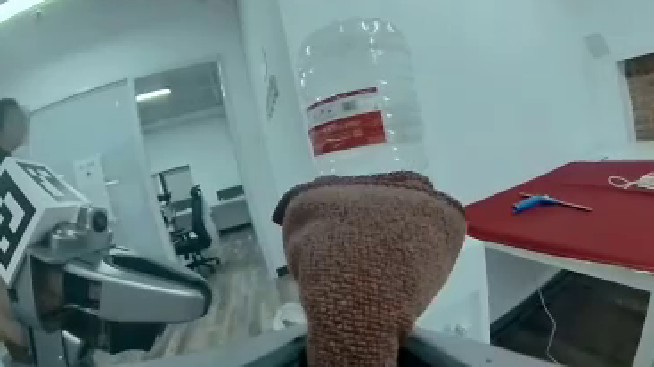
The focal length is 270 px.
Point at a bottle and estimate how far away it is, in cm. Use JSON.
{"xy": [357, 66], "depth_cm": 44.6}
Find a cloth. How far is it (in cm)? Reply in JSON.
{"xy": [373, 246], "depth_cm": 7.8}
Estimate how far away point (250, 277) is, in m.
2.81
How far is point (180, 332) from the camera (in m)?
1.81
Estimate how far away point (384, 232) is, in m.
0.08
